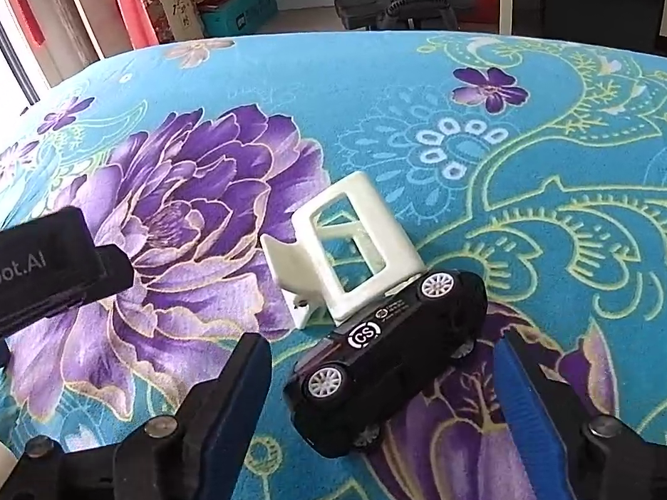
The breadth of the white plastic clip at (302, 271) is about 0.044 m.
From where the picture was taken, the black toy car is about 0.121 m away.
The distance from the camera to the box at (159, 13) is 1.070 m.
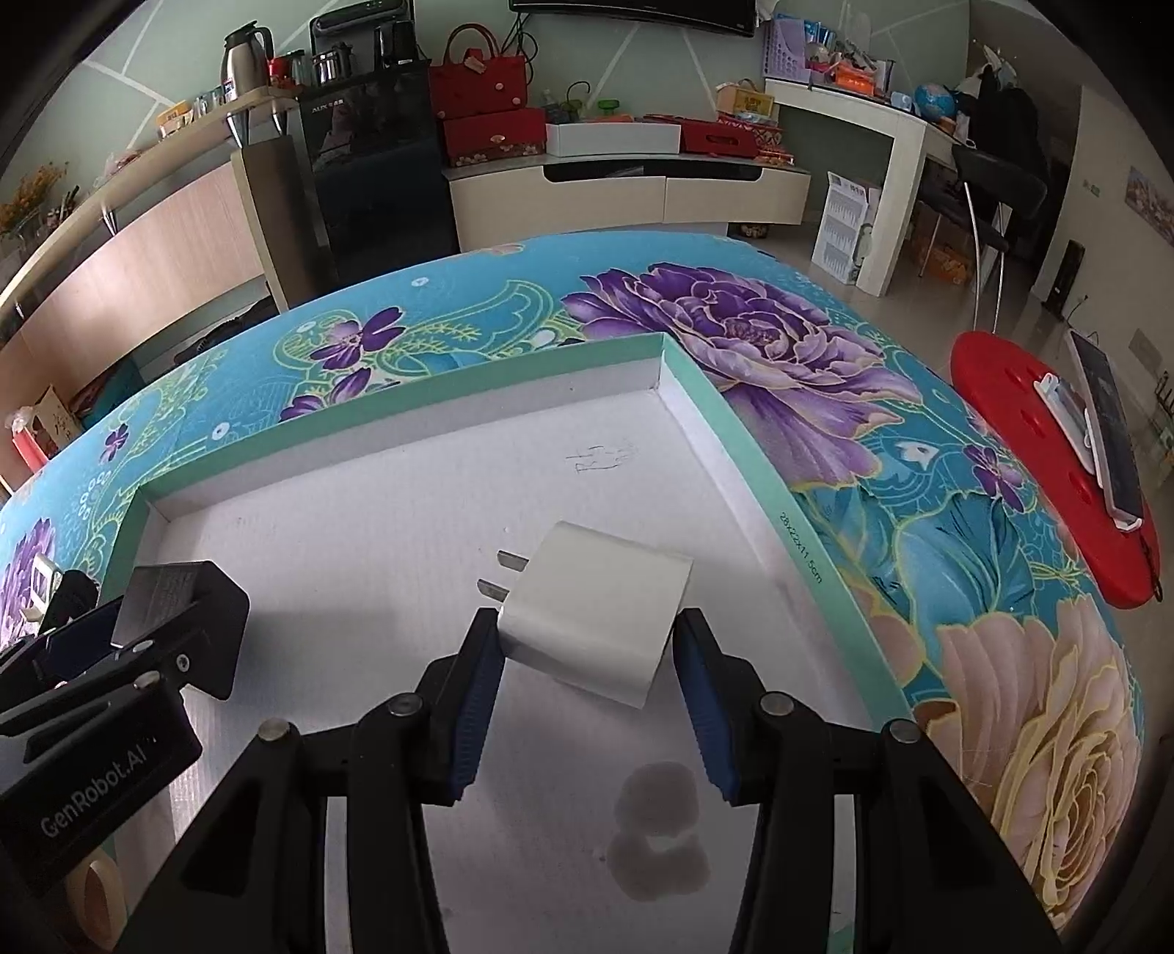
The breadth of the white charger is about 0.042 m.
From where the picture was taken, the white charger is about 0.111 m away.
